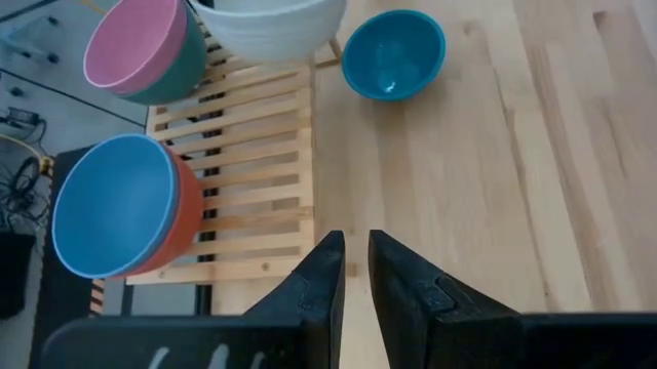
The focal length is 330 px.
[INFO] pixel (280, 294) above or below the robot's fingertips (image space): below
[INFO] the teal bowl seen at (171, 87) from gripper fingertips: 15.3 in
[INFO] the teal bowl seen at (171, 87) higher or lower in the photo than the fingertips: higher
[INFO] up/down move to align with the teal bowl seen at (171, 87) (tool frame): 1.3 in up
